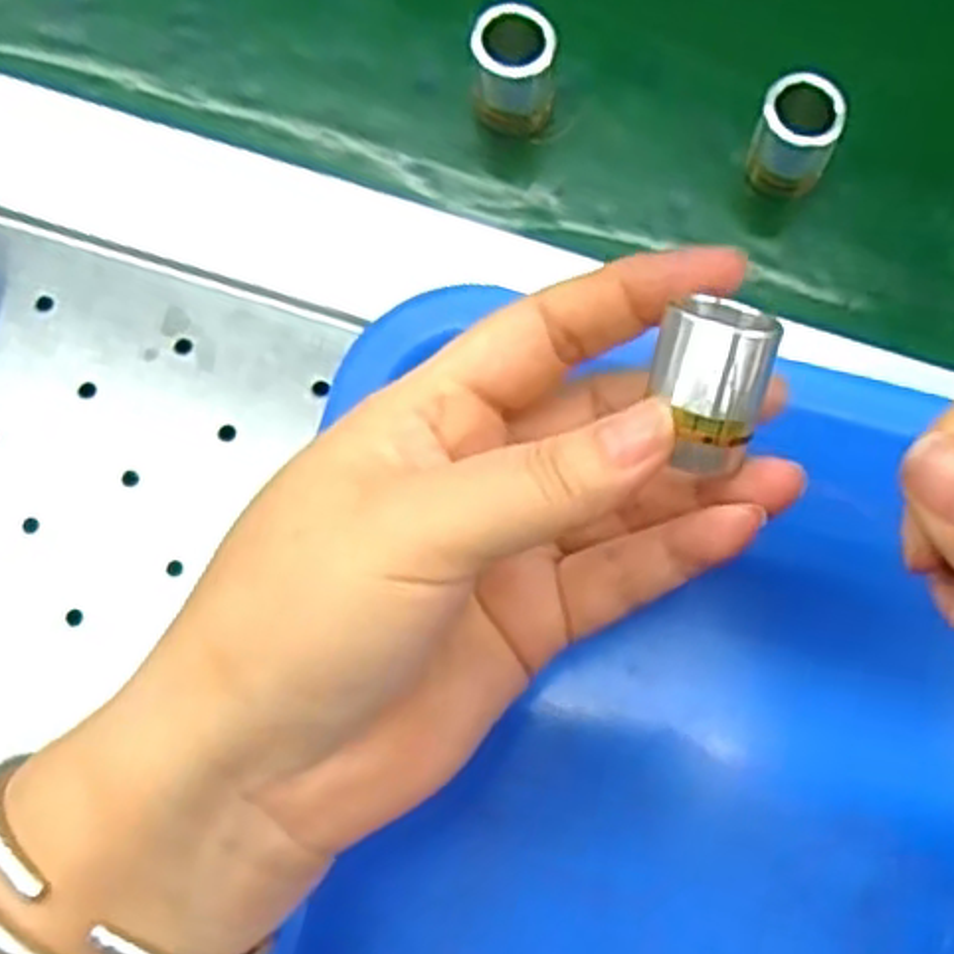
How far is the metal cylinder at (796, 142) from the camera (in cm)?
33.0
